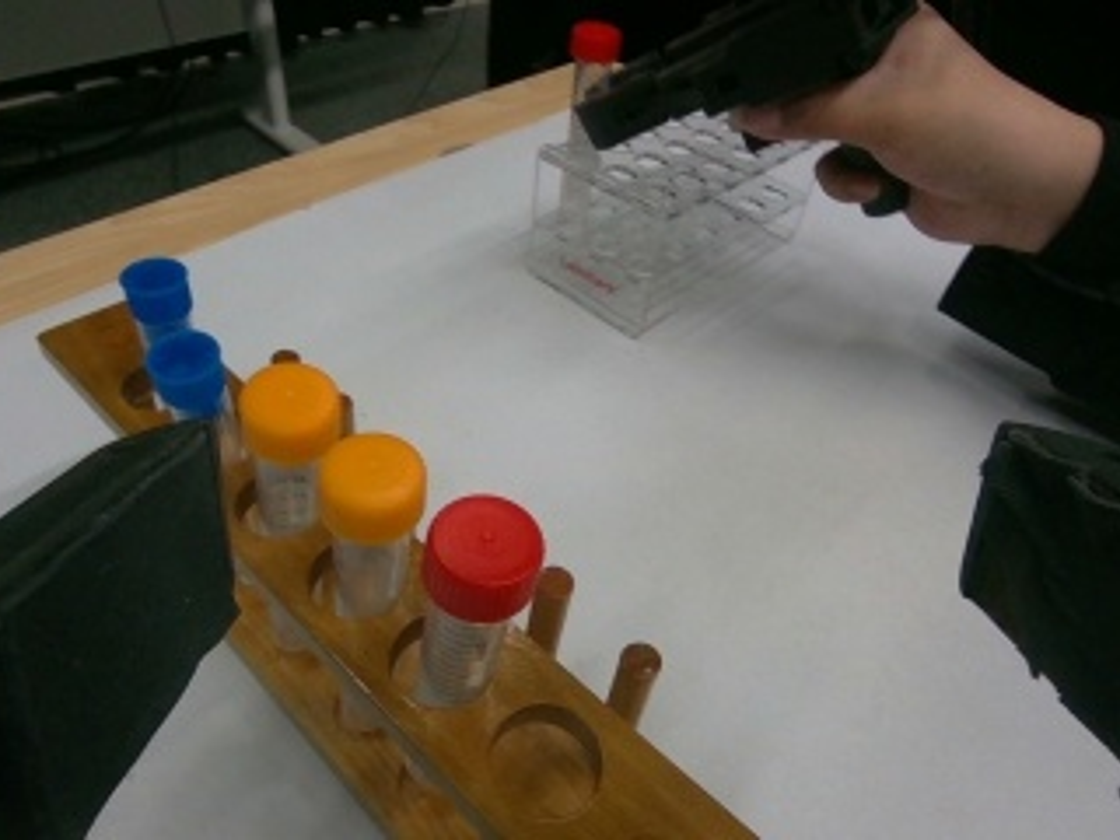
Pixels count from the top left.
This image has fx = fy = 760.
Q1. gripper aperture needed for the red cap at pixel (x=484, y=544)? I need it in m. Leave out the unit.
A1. 0.020

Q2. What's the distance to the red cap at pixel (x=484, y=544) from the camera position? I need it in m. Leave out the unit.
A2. 0.131

